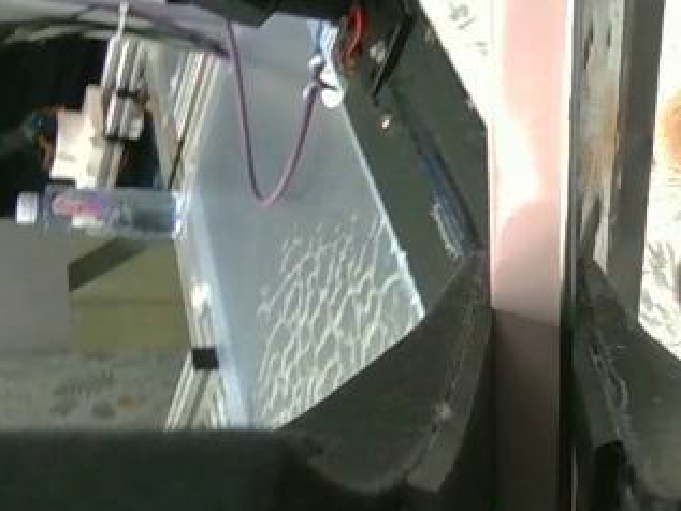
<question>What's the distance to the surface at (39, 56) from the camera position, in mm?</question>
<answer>1746 millimeters</answer>
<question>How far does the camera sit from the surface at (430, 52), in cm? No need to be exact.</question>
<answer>60 centimeters</answer>
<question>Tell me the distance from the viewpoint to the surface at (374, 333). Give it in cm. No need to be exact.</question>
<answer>65 centimeters</answer>
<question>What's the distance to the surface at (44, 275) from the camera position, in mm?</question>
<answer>2771 millimeters</answer>
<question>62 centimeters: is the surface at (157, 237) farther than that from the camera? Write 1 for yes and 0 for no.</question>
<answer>1</answer>
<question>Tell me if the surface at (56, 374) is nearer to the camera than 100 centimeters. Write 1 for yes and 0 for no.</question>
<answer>0</answer>
